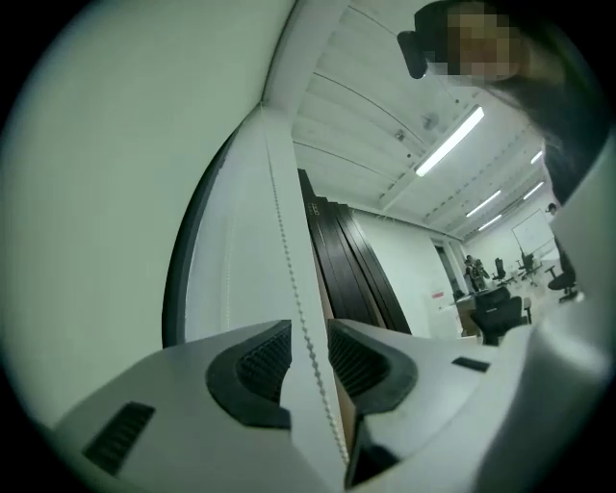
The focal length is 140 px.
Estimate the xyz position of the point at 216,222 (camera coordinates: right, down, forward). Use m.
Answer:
(-0.203, -0.052, 0.283)

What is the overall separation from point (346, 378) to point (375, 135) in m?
2.248

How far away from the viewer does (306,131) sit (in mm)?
1409

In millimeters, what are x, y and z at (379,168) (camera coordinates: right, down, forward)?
(1122, -1235, 2014)

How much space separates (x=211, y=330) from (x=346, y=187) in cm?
254.0

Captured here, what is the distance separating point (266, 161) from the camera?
0.460m

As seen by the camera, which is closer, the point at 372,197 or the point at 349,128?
the point at 349,128

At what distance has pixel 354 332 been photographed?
83mm

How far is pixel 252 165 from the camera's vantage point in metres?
0.423

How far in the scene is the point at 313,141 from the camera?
1.530 m

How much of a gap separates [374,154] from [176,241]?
7.737ft

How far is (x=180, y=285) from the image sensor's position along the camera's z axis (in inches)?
6.99

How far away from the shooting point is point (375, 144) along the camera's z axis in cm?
162.9

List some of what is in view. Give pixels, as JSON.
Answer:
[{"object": "chain", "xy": [288, 259]}]

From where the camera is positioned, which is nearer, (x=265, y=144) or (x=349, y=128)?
(x=265, y=144)

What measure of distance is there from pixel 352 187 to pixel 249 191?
2337 millimetres

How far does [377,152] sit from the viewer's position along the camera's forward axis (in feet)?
5.727

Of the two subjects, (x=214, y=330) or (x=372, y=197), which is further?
(x=372, y=197)
